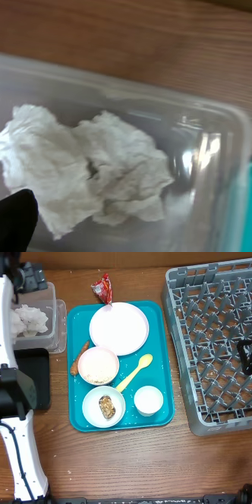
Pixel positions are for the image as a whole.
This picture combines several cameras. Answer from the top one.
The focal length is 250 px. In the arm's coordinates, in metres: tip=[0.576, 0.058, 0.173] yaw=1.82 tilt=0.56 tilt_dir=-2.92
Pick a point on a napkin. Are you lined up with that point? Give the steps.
Napkin: pixel (82, 165)
Where the gripper would land: (151, 165)
Gap right in the image ≈ -0.063 m
Gap up in the image ≈ 0.001 m
Image right, in the arm's axes = (cos(yaw), sin(yaw)) = (cos(1.82), sin(1.82)) = (-0.247, 0.969)
Image up, in the arm's axes = (-sin(yaw), cos(yaw)) = (-0.969, -0.247)
Move = gap right × image right + gap up × image up = -0.063 × (-0.247, 0.969) + 0.001 × (-0.969, -0.247) = (0.015, -0.061) m
New position = tip + move = (0.576, 0.058) + (0.015, -0.061) = (0.591, -0.003) m
Length of the move = √(0.015² + (-0.061)²) = 0.063 m
Lined up (within 0.02 m)? 0.063 ≥ 0.02, so no
